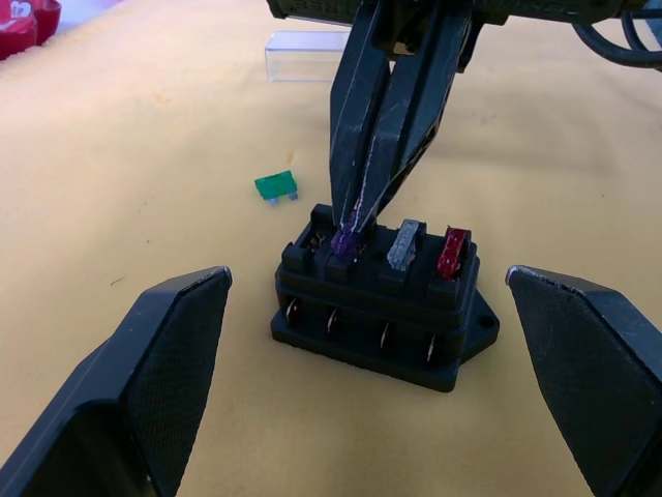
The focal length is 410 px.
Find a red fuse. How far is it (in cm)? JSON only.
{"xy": [449, 259], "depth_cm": 12.0}
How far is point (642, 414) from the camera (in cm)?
5.9
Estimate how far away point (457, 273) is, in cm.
12.3
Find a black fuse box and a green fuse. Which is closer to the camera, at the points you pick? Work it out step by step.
Black fuse box: pixel (412, 323), depth ≈ 12.3 cm
Green fuse: pixel (272, 186), depth ≈ 20.4 cm
Compare the depths: 12.3 < 20.4
Answer: black fuse box
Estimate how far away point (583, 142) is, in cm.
22.4
